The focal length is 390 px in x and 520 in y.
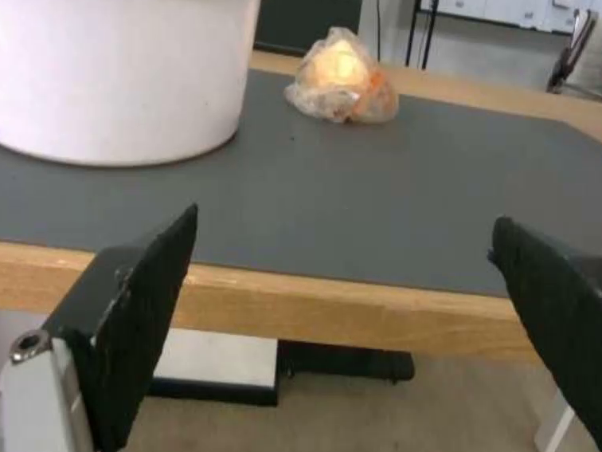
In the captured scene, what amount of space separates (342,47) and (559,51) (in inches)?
130.23

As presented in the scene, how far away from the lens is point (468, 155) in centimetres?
37.1

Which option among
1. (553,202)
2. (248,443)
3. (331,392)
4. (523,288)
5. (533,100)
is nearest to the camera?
(523,288)

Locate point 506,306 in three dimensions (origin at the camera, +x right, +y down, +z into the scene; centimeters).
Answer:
(10.8, 3.2, 19.8)

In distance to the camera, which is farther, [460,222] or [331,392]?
[331,392]

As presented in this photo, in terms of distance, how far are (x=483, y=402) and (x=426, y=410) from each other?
212 millimetres

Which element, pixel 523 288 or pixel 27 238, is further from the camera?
pixel 27 238

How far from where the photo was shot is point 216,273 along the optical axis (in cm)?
18.8

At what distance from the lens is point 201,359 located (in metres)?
1.086

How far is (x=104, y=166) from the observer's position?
0.240 metres

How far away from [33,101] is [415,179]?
0.843 feet

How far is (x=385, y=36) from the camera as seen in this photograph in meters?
2.848

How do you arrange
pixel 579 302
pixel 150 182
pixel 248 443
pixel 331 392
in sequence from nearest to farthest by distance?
pixel 579 302 → pixel 150 182 → pixel 248 443 → pixel 331 392

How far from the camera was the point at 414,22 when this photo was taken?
2.656 meters

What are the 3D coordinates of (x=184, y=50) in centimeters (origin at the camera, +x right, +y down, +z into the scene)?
(-6.7, -7.6, 22.5)

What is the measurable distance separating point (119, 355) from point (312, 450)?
1045 millimetres

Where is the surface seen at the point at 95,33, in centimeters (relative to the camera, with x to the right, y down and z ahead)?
(-10.5, -7.4, 20.1)

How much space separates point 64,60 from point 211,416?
99.3 cm

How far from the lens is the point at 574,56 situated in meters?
1.997

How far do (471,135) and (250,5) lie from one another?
11.10 inches

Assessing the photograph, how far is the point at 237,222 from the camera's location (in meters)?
0.224

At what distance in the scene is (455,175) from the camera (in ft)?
1.067

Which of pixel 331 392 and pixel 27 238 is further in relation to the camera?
pixel 331 392
